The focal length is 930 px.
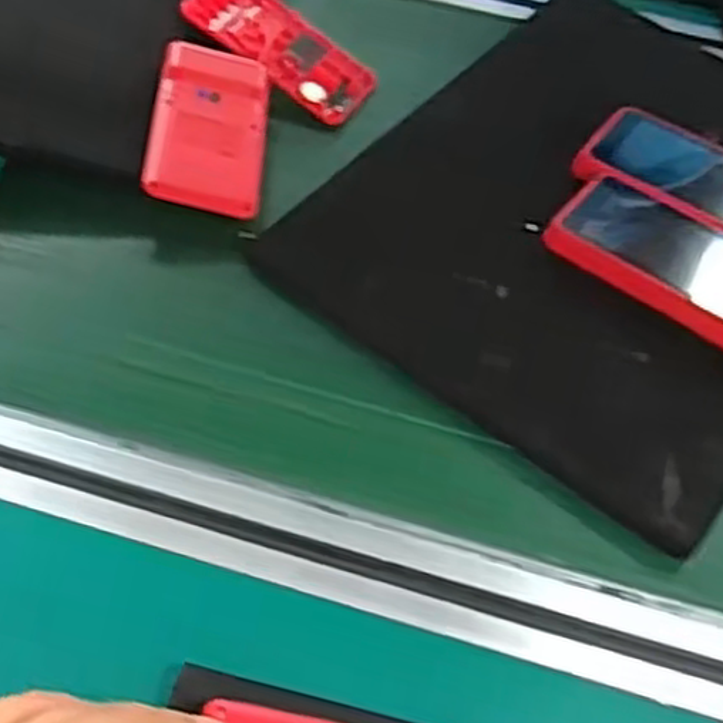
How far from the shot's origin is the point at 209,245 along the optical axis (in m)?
0.50

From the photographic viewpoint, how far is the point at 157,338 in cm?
47.4

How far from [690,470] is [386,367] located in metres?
0.14

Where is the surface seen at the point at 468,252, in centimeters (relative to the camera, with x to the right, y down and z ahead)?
(5.3, -5.9, 52.4)

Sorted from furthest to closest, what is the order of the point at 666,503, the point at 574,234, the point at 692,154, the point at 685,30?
the point at 685,30
the point at 692,154
the point at 574,234
the point at 666,503

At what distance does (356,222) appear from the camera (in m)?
0.52

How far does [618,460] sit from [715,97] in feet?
1.01

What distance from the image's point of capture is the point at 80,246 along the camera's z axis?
0.48 metres

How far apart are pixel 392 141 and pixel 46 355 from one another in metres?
0.24

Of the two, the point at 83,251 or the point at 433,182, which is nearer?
the point at 83,251

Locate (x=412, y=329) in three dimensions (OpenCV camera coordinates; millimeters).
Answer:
(22, -17, 491)

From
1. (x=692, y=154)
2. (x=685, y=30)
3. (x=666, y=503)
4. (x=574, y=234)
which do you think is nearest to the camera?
(x=666, y=503)

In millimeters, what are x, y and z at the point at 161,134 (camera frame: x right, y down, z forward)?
(-111, -126, 503)

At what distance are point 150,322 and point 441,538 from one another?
0.18 metres

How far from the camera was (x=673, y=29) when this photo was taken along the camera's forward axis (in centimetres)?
70.4

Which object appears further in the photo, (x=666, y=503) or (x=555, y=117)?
(x=555, y=117)

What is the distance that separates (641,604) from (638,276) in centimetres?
17.2

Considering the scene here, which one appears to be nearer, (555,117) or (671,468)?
(671,468)

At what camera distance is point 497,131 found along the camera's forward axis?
588mm

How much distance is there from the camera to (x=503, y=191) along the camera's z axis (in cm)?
55.9

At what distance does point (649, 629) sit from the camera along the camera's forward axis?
41.5 cm

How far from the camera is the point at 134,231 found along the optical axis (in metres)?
0.49

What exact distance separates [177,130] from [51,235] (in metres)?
0.09
